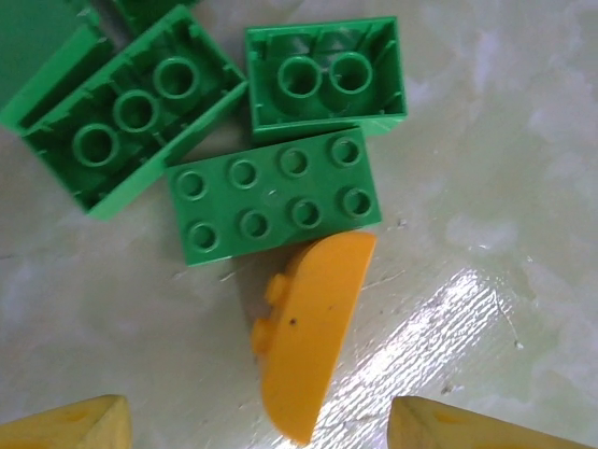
If the arm is centered on the green eight-stud lego at (275, 210) and needs to be centered on the longer green lego at (136, 124), does it move left or right in the camera view?
A: left
B: right
=> A
Sweeping your eyes across the image from left to right, which do you reach first, the longer green lego at (136, 124) or the yellow-orange sloped lego at (313, 323)?
A: the longer green lego
B: the yellow-orange sloped lego
=> A
